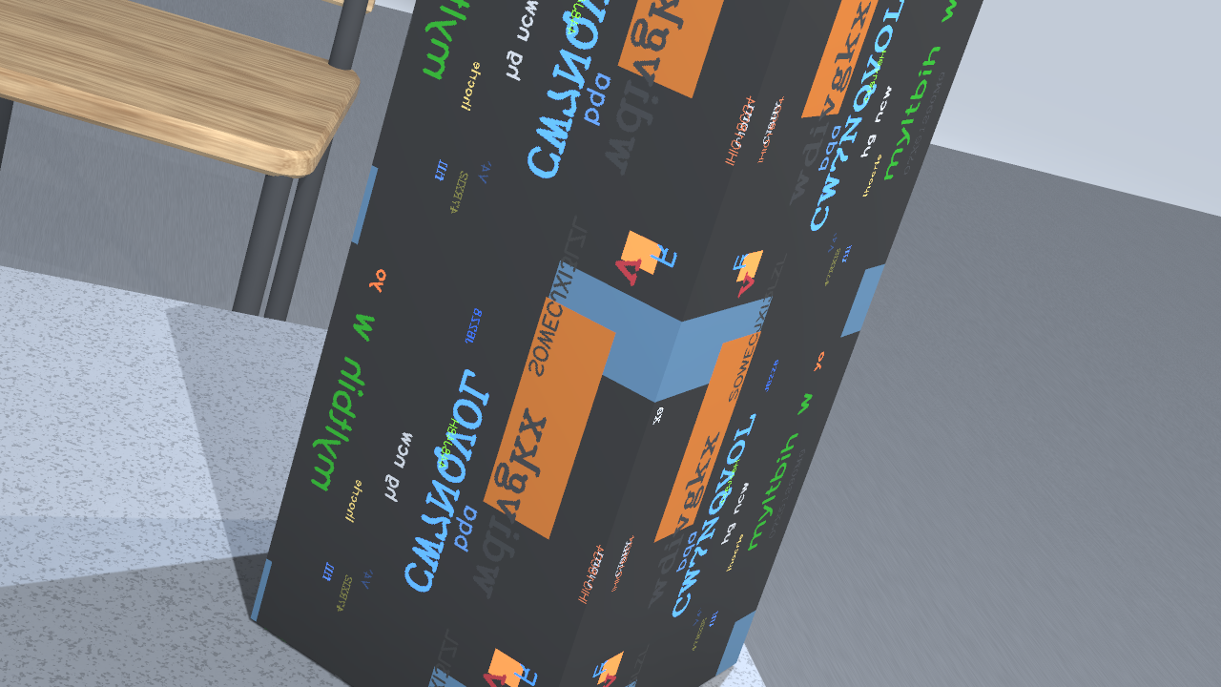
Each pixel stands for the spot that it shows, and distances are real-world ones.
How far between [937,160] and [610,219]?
4.85 m

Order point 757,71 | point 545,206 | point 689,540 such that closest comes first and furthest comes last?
1. point 757,71
2. point 545,206
3. point 689,540

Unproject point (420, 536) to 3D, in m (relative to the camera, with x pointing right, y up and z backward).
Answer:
(-0.038, -0.039, -0.380)

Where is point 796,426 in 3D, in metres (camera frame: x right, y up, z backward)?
(0.041, -0.018, -0.416)

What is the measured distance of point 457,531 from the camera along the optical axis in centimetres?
37.4

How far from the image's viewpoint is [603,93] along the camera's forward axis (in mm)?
342

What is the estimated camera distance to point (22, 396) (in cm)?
47.2

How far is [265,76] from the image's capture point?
213.1cm

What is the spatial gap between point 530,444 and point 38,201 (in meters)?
2.65

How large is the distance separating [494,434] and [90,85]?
1644 mm

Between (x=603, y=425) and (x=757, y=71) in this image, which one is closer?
(x=757, y=71)

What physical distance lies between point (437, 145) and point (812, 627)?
6.623 feet

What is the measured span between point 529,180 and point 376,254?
0.04 m

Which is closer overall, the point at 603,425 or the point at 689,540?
the point at 603,425

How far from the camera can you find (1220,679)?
8.343 ft

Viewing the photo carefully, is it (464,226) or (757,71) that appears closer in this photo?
(757,71)

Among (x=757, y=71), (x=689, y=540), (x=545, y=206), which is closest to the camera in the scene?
(x=757, y=71)

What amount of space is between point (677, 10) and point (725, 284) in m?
0.05

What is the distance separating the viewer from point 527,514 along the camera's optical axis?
36.5 centimetres

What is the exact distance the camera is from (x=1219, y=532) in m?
3.07

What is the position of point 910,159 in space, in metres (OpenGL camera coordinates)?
(0.064, 0.039, -0.403)

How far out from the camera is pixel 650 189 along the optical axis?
34.0cm

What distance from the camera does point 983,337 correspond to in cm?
369.5
